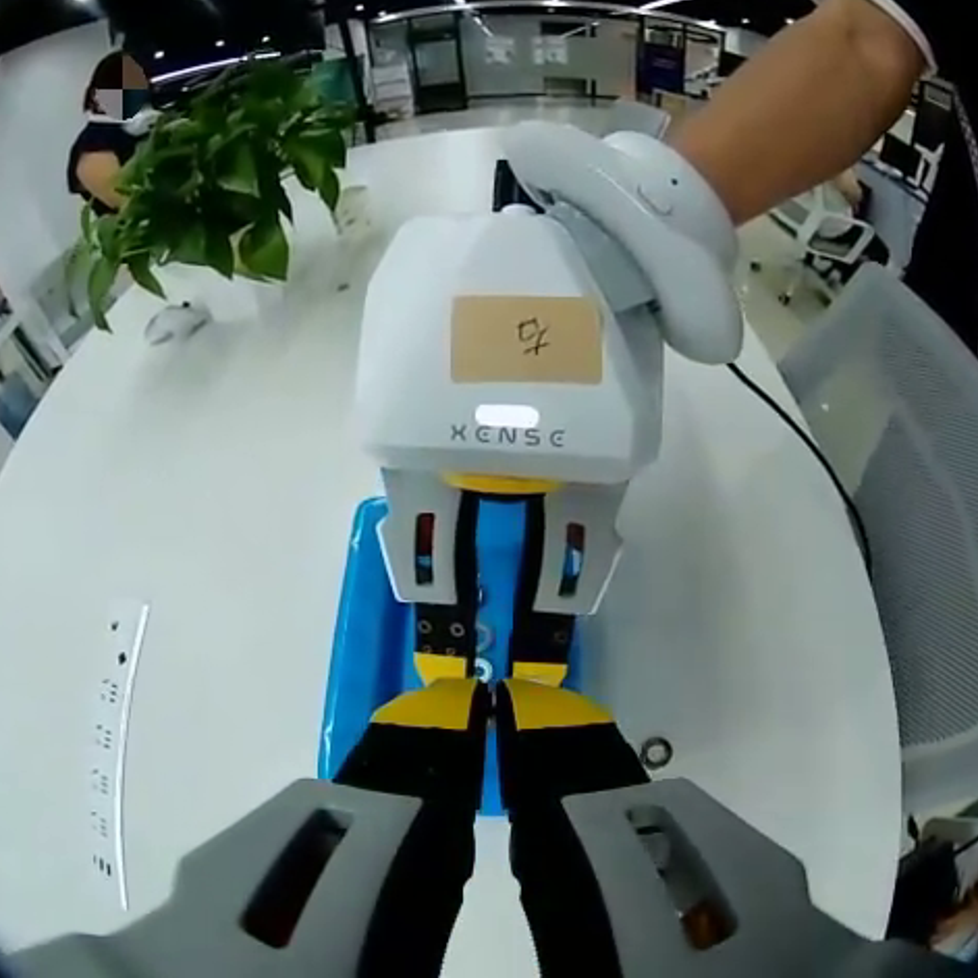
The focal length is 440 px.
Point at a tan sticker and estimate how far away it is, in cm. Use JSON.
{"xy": [509, 339], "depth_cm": 7.2}
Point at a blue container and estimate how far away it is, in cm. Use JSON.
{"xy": [370, 671], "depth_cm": 22.9}
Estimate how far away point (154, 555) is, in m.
0.298
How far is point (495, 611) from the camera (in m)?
0.259
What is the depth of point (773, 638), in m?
0.229
